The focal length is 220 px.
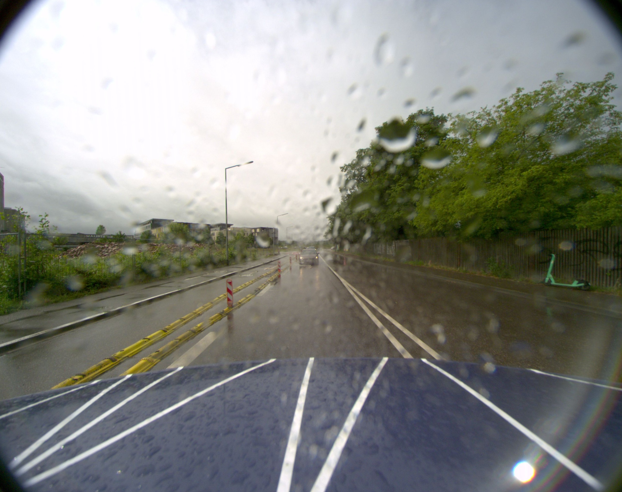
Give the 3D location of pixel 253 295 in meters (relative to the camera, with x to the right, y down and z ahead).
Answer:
(-2.04, 1.62, 7.59)

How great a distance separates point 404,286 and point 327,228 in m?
53.1

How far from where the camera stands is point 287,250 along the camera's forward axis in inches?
2990

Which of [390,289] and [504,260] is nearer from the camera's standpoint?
[390,289]

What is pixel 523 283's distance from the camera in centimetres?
890

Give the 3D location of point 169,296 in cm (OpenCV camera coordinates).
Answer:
(-503, 170, 768)

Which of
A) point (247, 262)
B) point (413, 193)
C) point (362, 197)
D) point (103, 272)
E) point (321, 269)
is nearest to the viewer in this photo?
point (103, 272)

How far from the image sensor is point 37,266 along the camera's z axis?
6.74 metres

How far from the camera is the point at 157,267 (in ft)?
36.6

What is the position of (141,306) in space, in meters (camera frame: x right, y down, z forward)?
(-5.01, 1.70, 6.42)

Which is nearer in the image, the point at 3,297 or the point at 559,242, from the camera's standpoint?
the point at 3,297

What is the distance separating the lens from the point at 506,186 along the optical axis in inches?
292

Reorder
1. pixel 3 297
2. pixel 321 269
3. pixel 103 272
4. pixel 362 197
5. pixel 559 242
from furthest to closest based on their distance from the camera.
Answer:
pixel 362 197 > pixel 321 269 > pixel 103 272 > pixel 559 242 > pixel 3 297

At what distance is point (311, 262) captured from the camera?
1990 centimetres

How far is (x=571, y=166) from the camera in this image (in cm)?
720

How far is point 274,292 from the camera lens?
8.35m

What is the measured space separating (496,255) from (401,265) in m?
7.19

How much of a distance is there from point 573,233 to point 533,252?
1.45 metres

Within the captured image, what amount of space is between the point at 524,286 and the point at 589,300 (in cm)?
215

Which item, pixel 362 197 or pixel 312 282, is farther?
pixel 362 197

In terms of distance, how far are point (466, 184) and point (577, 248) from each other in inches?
172

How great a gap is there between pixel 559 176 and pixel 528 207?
134 cm

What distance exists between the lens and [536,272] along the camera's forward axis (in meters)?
8.80
